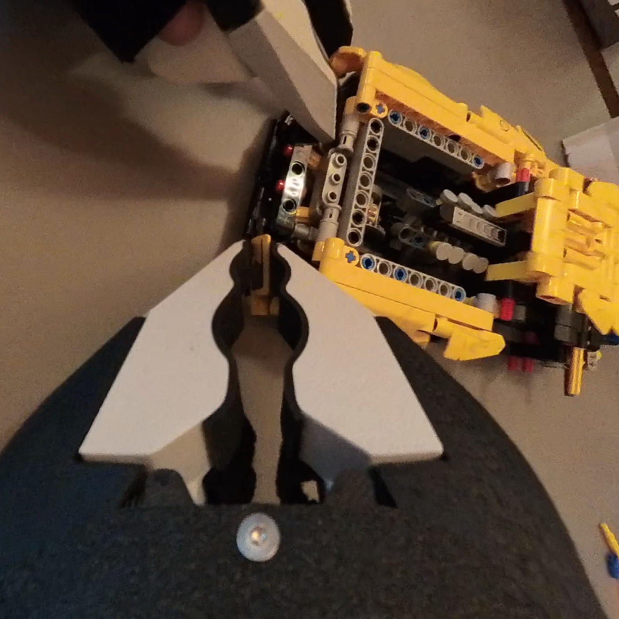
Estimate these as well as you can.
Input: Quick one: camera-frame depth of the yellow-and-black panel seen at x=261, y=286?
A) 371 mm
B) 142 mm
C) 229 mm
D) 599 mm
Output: B
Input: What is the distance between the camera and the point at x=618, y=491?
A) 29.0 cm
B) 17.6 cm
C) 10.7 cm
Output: A
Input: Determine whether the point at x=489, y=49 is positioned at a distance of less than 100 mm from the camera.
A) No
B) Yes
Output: A
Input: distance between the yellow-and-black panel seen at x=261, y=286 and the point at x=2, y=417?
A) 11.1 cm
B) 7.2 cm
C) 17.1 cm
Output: A
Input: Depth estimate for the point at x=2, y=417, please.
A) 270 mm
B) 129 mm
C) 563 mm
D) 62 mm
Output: B
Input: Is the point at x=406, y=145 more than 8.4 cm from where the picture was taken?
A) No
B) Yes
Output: B
